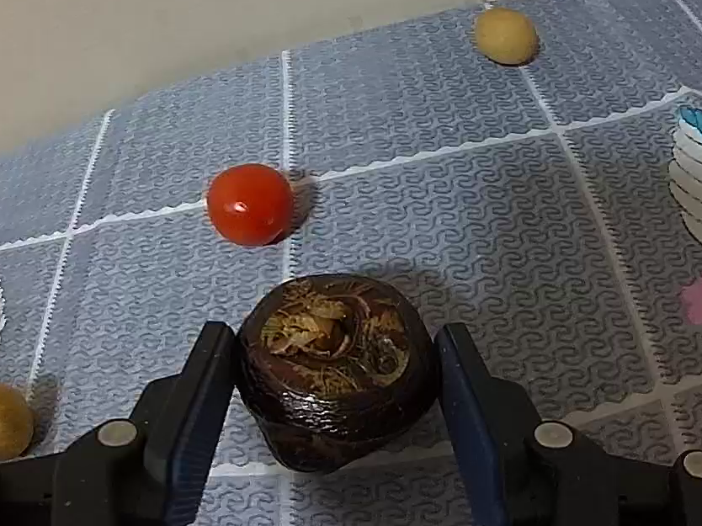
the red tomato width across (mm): 32
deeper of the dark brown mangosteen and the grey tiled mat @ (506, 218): grey tiled mat
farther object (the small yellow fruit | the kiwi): small yellow fruit
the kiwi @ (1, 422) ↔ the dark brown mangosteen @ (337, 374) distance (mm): 118
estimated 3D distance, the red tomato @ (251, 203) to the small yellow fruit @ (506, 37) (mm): 123
